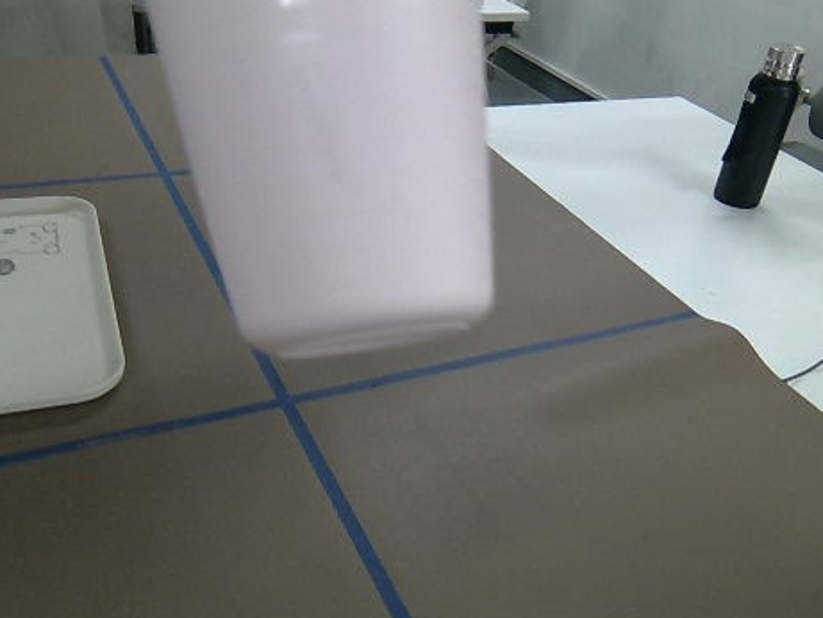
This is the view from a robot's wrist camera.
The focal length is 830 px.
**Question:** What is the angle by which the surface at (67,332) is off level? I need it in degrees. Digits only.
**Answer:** 0

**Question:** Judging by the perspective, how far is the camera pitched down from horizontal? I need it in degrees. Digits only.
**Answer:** 32

